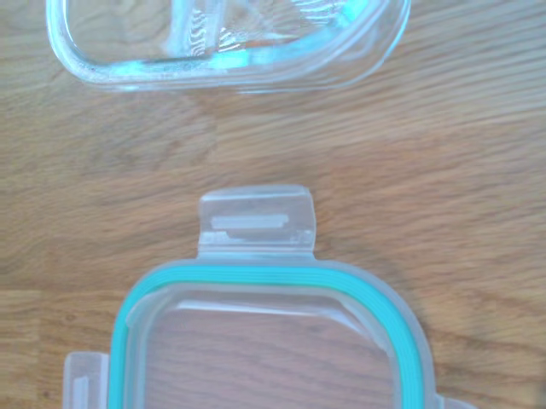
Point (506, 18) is 0 inches above the work surface.
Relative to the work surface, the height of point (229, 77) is 2 inches.
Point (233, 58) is 2 inches above the work surface.
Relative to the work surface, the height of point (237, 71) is 2 inches.
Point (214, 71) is 2 inches above the work surface.
